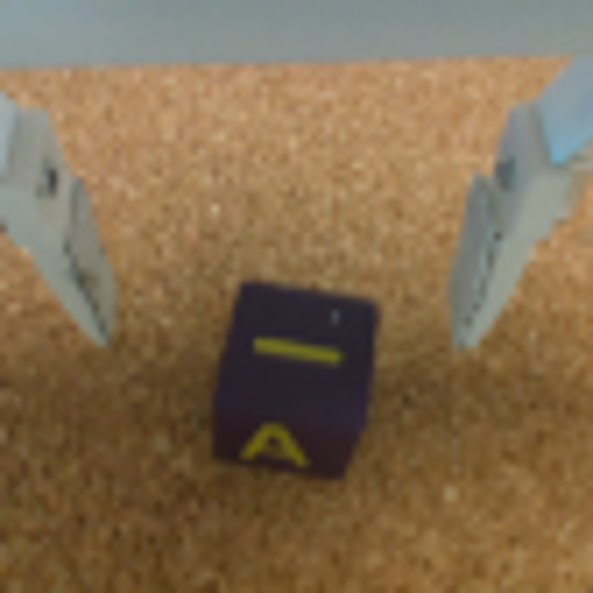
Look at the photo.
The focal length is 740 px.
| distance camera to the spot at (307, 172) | 249 mm |
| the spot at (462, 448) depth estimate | 200 mm |
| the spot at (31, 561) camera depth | 174 mm |
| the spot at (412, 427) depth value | 202 mm |
